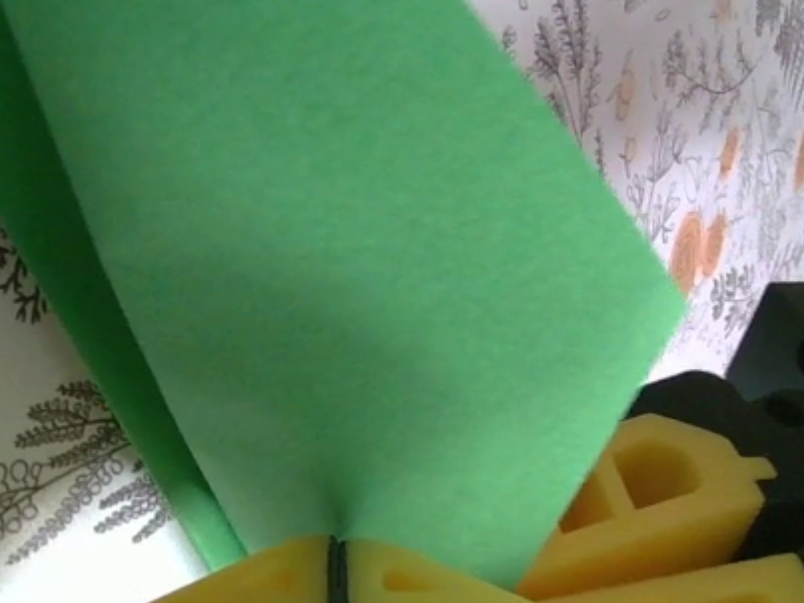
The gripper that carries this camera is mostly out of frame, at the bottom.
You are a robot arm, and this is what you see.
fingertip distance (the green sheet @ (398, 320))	3.5 cm.
